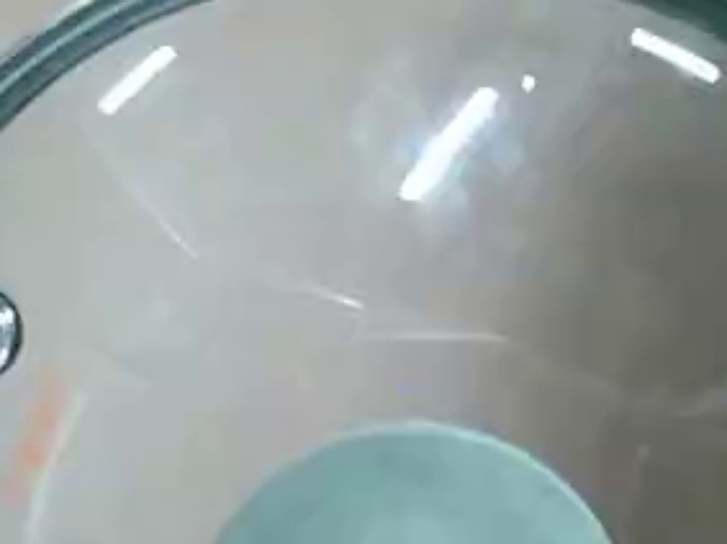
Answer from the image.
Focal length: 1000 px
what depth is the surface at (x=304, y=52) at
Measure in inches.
8

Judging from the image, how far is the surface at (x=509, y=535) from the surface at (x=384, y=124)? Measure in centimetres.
10

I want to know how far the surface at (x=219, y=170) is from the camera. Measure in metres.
0.21

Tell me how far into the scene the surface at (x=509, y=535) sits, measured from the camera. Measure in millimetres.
138

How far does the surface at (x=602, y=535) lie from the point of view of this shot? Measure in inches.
6

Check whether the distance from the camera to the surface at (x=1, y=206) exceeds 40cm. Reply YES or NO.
NO.

